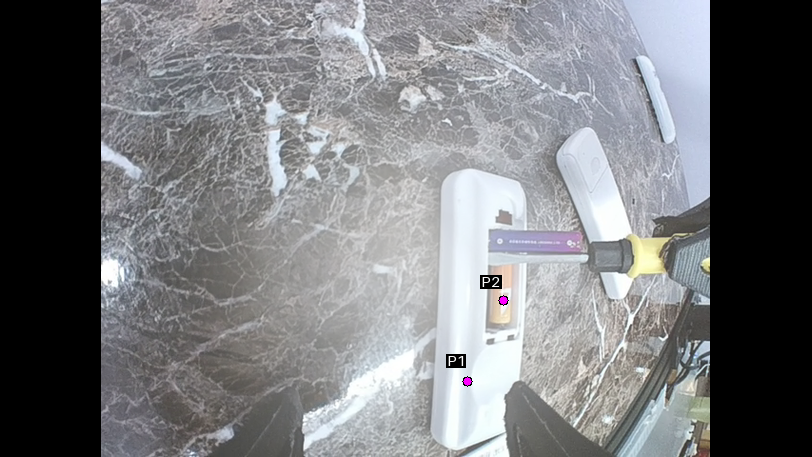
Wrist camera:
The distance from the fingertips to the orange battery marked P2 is 7.0 cm.
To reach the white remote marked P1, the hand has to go right.
